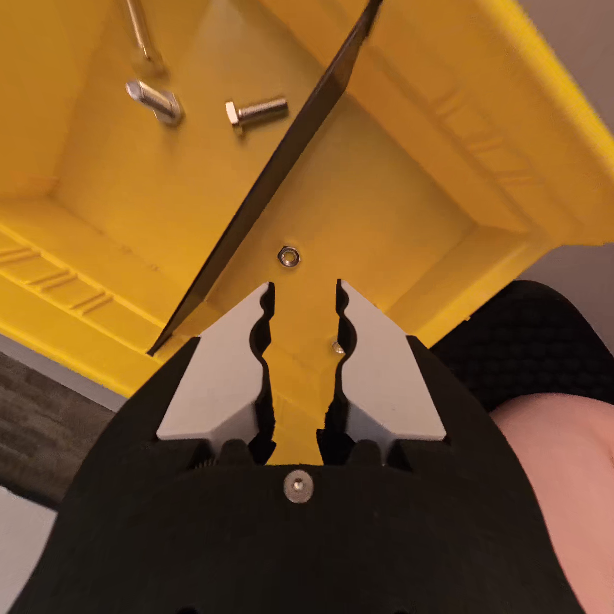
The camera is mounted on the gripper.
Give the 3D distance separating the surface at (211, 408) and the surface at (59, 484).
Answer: 242.8 cm
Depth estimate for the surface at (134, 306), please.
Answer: 17.2 cm
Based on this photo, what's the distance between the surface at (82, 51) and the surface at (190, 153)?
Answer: 7.3 cm
